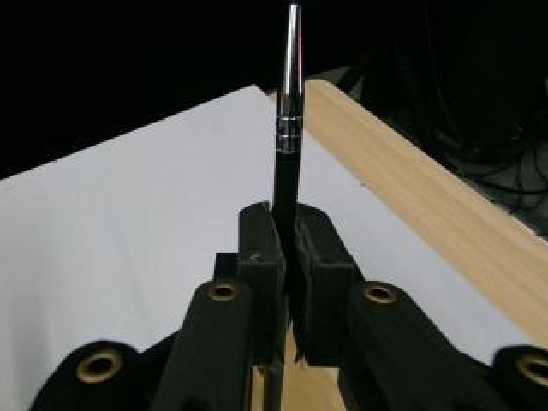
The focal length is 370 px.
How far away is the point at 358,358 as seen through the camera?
0.068 m

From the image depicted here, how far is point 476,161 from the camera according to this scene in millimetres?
1300

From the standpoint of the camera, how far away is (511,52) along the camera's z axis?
1072 millimetres

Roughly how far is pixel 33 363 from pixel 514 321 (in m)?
0.346

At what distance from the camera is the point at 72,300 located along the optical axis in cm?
27.8

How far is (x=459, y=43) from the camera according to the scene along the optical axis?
3.743 feet

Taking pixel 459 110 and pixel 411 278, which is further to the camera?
pixel 459 110

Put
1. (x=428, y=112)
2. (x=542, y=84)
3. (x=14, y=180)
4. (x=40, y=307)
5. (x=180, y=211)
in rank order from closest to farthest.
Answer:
(x=40, y=307), (x=180, y=211), (x=14, y=180), (x=542, y=84), (x=428, y=112)

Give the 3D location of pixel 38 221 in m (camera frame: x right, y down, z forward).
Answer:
(-0.219, 0.015, 0.328)

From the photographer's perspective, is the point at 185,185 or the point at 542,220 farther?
the point at 542,220

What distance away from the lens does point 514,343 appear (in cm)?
25.9

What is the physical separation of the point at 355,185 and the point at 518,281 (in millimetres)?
145

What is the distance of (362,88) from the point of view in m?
1.337

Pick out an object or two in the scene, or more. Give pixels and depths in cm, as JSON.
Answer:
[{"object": "black pen", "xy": [288, 146], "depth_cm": 9.2}]

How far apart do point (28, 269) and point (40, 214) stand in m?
0.060

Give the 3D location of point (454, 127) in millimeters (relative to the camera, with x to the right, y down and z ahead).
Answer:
(590, -257, 1273)

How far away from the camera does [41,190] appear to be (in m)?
0.353
